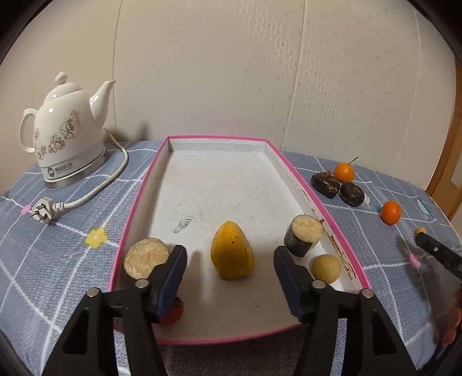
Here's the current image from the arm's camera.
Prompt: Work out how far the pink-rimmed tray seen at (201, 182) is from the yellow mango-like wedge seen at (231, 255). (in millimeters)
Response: My estimate is 133 millimeters.

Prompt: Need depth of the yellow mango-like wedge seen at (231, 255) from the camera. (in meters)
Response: It's 0.12 meters away.

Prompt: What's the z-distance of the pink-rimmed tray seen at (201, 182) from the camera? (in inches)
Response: The depth is 9 inches.

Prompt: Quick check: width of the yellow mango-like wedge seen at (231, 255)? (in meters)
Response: Around 0.03 meters across.

